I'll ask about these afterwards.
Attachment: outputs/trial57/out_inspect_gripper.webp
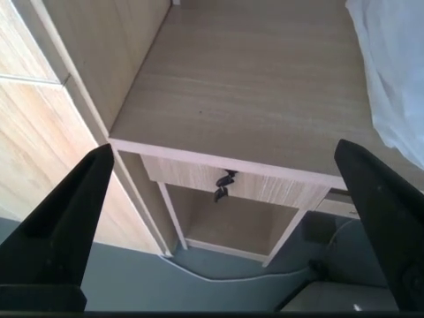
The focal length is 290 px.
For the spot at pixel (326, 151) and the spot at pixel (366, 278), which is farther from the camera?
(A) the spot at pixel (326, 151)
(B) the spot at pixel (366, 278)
(B)
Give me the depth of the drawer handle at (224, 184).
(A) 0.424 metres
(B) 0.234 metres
(A)
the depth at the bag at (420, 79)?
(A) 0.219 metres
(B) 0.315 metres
(B)
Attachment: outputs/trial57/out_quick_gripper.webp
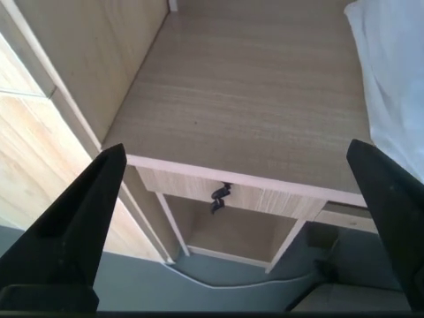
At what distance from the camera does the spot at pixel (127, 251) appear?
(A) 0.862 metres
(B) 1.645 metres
(A)
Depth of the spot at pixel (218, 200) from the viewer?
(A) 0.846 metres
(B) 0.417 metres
(B)
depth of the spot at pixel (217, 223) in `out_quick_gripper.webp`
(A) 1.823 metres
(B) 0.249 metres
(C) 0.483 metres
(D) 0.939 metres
(D)
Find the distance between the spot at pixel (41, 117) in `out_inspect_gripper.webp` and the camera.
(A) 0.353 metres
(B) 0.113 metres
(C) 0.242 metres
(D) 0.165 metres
(A)
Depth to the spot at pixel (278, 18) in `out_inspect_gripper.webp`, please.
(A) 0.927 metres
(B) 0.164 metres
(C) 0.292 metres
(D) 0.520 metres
(D)
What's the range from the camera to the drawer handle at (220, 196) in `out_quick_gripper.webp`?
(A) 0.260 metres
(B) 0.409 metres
(B)
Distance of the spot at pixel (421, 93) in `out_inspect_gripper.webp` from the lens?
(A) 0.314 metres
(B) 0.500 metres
(A)
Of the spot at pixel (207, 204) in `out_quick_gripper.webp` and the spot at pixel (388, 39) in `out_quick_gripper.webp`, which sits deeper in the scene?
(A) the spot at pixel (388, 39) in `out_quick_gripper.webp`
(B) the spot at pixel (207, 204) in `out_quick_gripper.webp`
(B)
